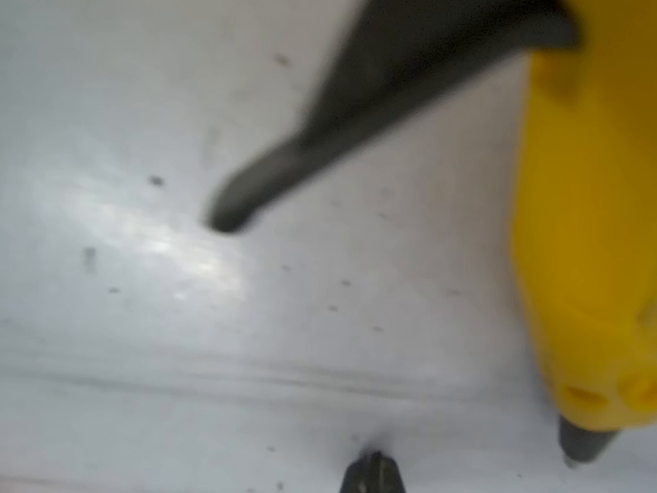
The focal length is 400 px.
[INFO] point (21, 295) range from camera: 8 centimetres
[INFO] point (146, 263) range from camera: 8 centimetres
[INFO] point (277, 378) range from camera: 9 centimetres
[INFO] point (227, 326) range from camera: 8 centimetres
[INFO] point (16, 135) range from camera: 7 centimetres
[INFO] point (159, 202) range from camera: 7 centimetres
